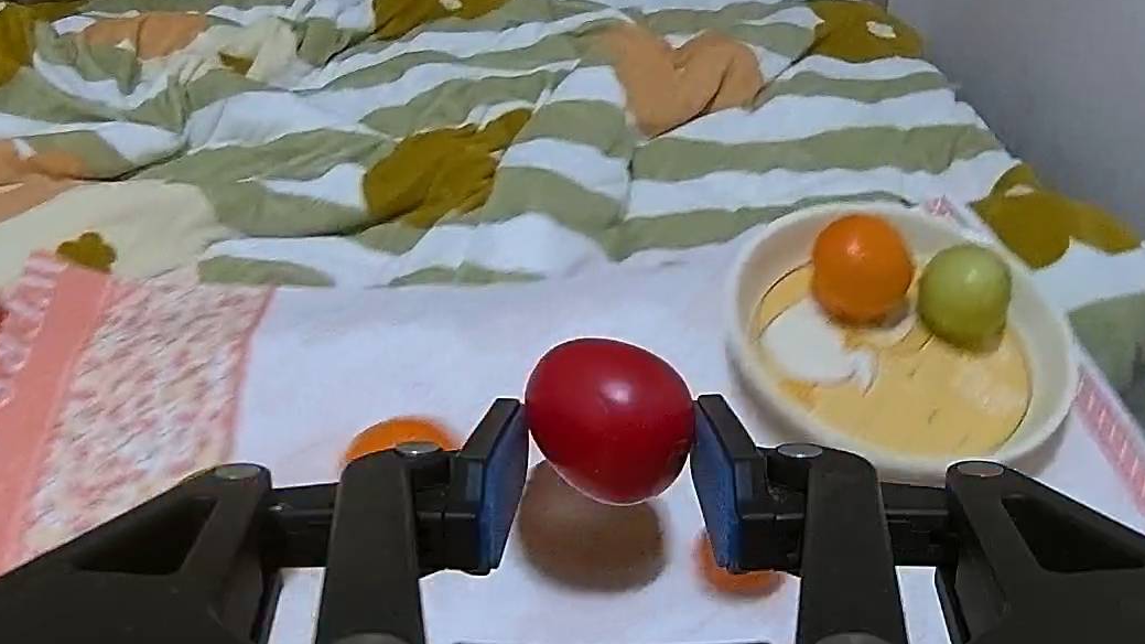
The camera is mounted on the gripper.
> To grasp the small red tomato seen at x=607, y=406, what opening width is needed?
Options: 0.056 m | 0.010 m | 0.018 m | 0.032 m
0.032 m
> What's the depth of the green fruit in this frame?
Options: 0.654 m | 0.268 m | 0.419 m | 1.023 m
0.419 m
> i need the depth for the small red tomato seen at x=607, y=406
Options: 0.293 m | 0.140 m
0.140 m
